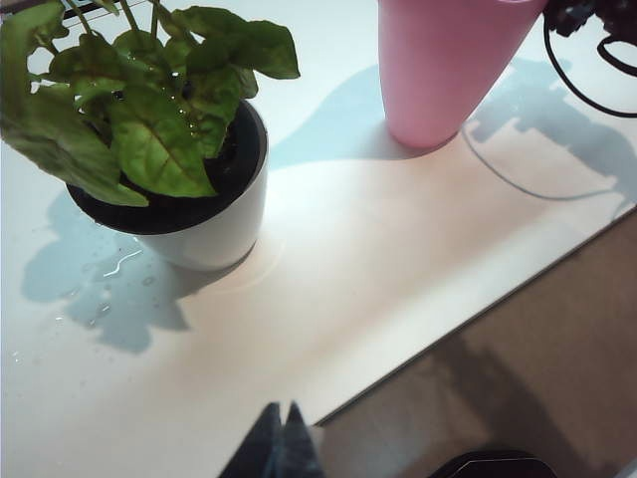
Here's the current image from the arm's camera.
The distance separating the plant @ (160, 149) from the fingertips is 18 centimeters.
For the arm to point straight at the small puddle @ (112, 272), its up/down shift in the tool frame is 15 centimeters down.
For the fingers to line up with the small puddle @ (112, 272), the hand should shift 19 centimeters left.
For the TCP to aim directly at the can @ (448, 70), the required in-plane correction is 11 centimeters right and 2 centimeters up.
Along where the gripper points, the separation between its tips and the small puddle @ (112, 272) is 28 centimeters.
